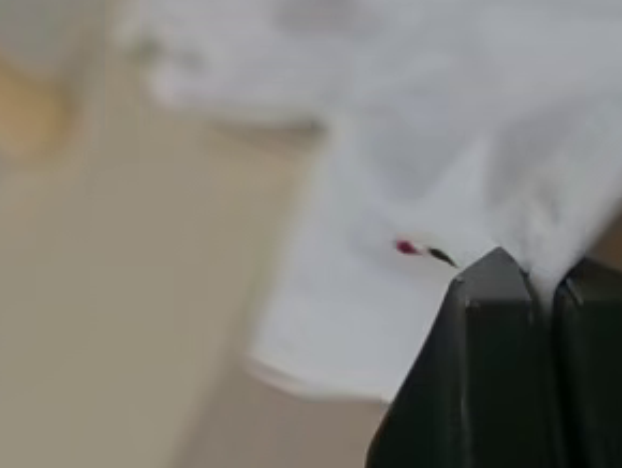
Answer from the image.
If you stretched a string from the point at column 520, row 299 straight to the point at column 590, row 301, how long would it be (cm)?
0.6 cm
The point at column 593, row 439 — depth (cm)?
6.2 cm
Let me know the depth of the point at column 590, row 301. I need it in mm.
74 mm
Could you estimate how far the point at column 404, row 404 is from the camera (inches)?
2.7 in
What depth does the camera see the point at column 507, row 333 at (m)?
0.072 m
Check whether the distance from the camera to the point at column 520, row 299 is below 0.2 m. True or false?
true
